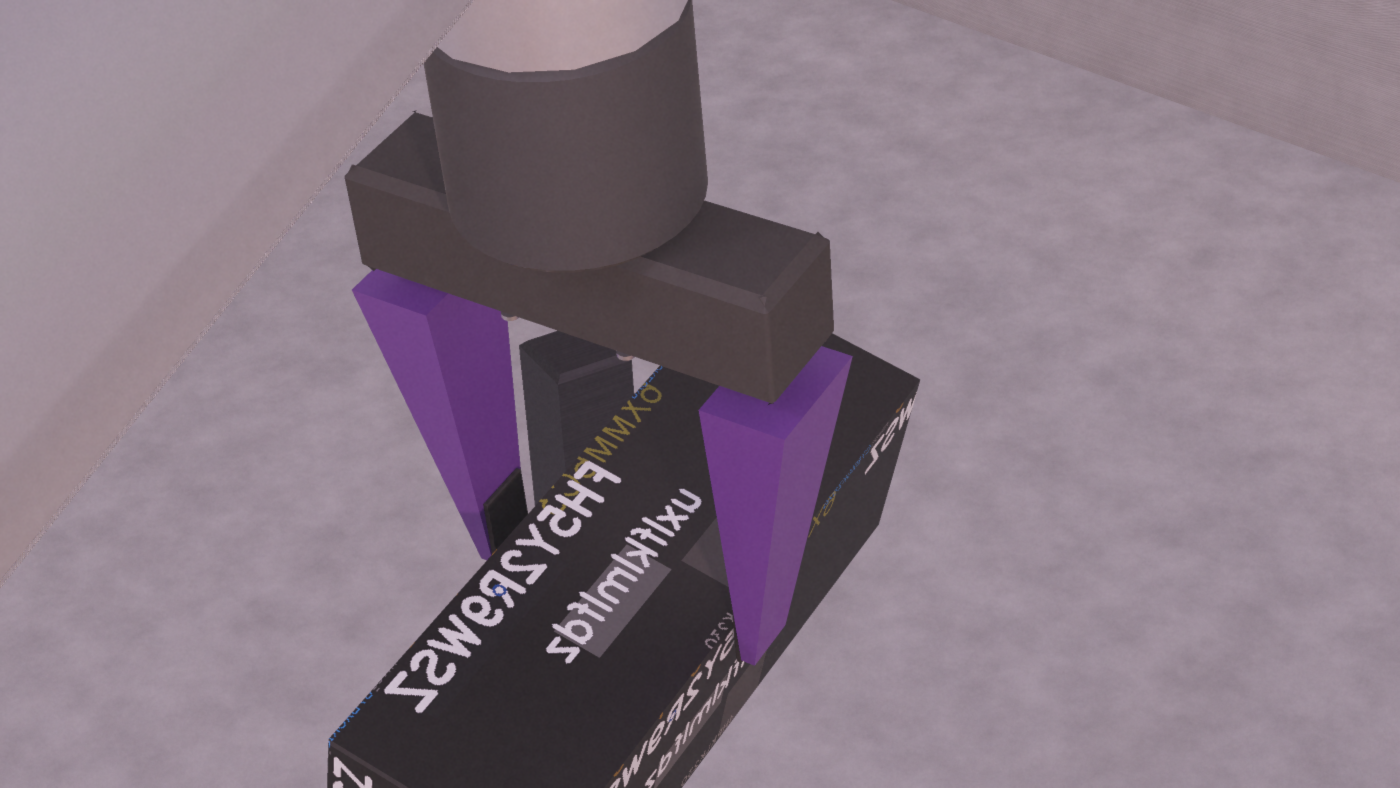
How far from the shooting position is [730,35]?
142.50 inches

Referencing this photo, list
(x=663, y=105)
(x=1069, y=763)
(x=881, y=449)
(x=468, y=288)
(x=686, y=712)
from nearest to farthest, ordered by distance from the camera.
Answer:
(x=663, y=105) < (x=468, y=288) < (x=686, y=712) < (x=881, y=449) < (x=1069, y=763)

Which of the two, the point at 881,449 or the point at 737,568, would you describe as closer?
the point at 737,568

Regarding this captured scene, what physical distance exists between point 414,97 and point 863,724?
1.452 m

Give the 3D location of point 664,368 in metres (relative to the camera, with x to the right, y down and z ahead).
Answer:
(-0.010, -0.007, 0.725)

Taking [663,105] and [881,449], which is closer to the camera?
[663,105]

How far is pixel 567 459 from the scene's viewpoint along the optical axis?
1510 millimetres

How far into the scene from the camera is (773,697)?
2.396m

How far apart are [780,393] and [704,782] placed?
174.0 centimetres

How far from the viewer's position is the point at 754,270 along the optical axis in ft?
1.919

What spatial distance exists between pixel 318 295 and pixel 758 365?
251.9 cm

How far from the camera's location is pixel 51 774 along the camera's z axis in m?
2.351

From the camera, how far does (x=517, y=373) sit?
2893mm

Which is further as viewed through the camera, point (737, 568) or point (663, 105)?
point (737, 568)

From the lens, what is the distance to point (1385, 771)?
2272mm

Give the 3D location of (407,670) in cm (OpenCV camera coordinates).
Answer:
(-7.4, 7.0, 64.5)

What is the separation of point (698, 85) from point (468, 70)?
0.059 metres

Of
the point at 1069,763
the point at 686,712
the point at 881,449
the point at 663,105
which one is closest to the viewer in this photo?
the point at 663,105

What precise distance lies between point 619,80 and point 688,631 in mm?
171

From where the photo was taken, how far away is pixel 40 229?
0.267 metres

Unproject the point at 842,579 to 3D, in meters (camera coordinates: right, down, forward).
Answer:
(0.142, 0.185, 2.544)

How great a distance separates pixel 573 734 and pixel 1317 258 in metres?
2.519

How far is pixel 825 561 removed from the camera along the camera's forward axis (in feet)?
2.424
